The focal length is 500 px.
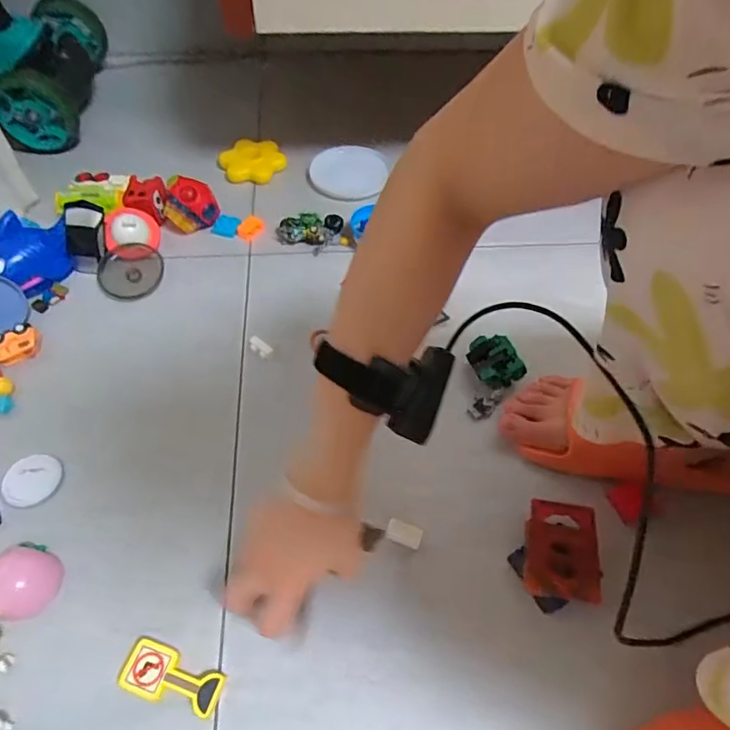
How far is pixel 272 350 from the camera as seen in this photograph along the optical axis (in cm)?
58.5

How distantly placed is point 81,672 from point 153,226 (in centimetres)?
52.7

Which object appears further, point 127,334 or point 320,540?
point 127,334

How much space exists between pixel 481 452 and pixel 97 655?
0.390 meters

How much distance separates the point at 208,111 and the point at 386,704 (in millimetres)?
1123

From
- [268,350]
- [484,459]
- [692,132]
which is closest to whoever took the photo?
[692,132]

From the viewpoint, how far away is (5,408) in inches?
21.24

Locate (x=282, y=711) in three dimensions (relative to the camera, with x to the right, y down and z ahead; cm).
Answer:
(-6.5, 27.4, 39.8)

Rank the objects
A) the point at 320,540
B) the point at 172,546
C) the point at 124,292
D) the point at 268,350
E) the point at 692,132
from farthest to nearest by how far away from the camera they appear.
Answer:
the point at 124,292 > the point at 268,350 > the point at 172,546 > the point at 320,540 > the point at 692,132

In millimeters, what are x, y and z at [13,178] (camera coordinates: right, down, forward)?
(-493, -261, 707)

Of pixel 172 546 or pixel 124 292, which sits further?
pixel 124 292

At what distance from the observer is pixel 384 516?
47.5 centimetres

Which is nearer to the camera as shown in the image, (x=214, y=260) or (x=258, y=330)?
(x=258, y=330)

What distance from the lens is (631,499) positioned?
1.624 ft

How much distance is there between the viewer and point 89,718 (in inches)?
15.54

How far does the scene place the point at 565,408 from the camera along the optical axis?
0.520 meters

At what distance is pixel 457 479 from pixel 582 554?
12.7 centimetres

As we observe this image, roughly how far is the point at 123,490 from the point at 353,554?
23.9cm

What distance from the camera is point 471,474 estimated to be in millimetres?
510

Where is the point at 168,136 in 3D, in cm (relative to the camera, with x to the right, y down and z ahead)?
(-35.9, -41.8, 92.1)

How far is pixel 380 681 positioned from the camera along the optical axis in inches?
16.28

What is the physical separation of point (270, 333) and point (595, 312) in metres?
0.385

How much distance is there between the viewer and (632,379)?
30.6cm
